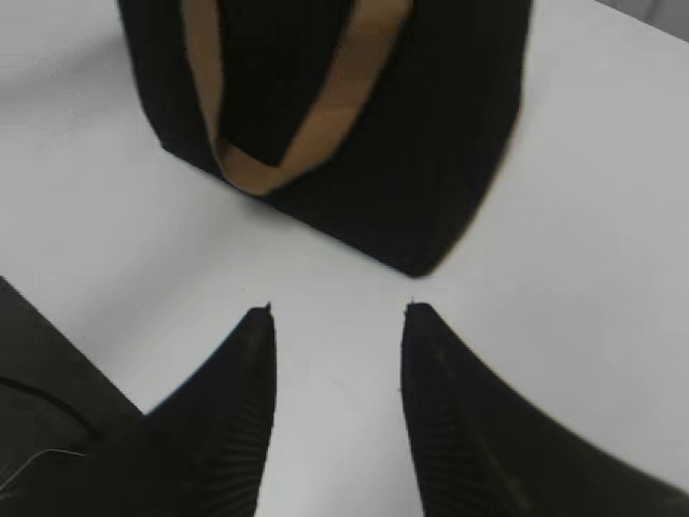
Operator: Can you tell how far the bag at pixel (430, 162) is from the camera?
Robot: 306 mm
